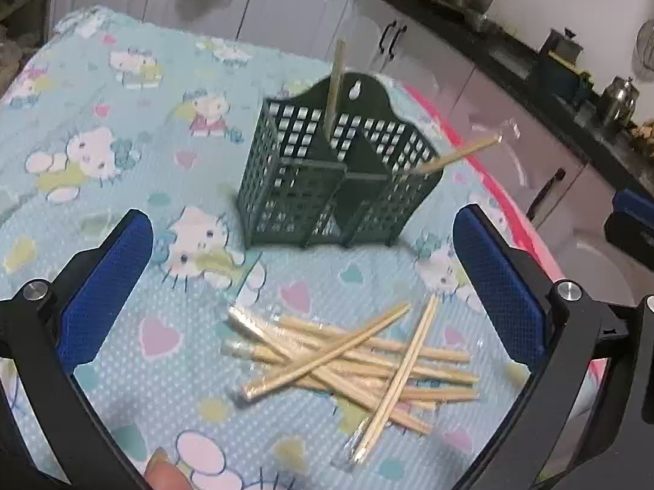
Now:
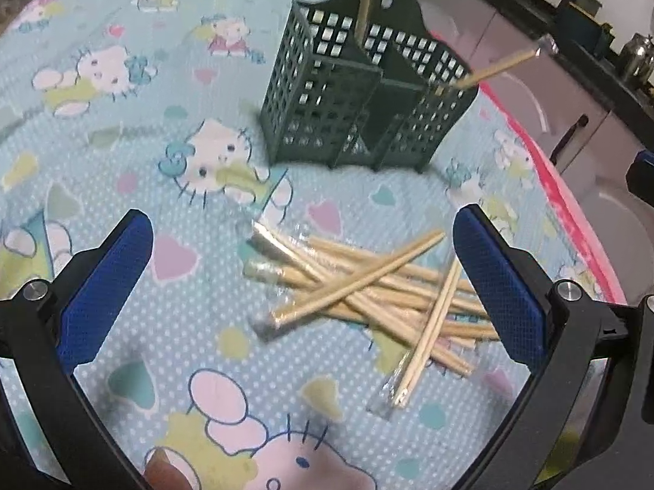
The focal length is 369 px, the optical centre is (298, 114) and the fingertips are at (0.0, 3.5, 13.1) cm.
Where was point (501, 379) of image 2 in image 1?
[461, 435]
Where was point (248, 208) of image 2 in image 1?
[224, 293]
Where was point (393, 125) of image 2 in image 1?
[361, 208]
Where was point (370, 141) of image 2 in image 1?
[341, 219]
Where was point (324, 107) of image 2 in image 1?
[298, 189]
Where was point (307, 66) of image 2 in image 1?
[274, 169]
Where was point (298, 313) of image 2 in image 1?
[268, 387]
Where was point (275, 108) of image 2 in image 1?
[249, 197]
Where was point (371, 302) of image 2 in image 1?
[335, 374]
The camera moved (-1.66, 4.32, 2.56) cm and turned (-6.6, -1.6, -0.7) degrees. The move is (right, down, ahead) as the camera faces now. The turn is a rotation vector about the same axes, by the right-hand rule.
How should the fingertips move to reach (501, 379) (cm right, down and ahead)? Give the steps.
Same point in image 1: (461, 435)
Lens distortion: too large to triangulate
Depth ≈ 19.5 cm
Right of the camera ≈ 15.6 cm
Down from the camera ≈ 20.4 cm
Offset = (right, down, depth) - fingertips = (15.6, 20.4, 19.5) - (0.0, 3.5, 13.1) = (15.6, 16.9, 6.4) cm
Between the fingers? no
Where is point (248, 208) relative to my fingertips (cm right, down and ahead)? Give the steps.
Same point in image 1: (224, 293)
Lens distortion: too large to triangulate
Depth ≈ 26.7 cm
Right of the camera ≈ -3.7 cm
Down from the camera ≈ 7.0 cm
Offset = (right, down, depth) - fingertips = (-3.7, 7.0, 26.7) - (0.0, 3.5, 13.1) = (-3.7, 3.5, 13.6) cm
Between the fingers? no
